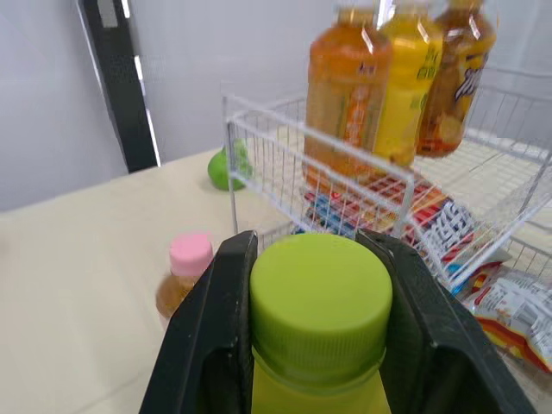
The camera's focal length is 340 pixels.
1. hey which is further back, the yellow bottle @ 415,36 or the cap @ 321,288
The yellow bottle is the more distant one.
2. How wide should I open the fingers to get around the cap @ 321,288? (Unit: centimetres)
I'd estimate 3cm.
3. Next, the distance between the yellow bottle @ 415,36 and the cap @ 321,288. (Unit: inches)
My estimate is 10in.
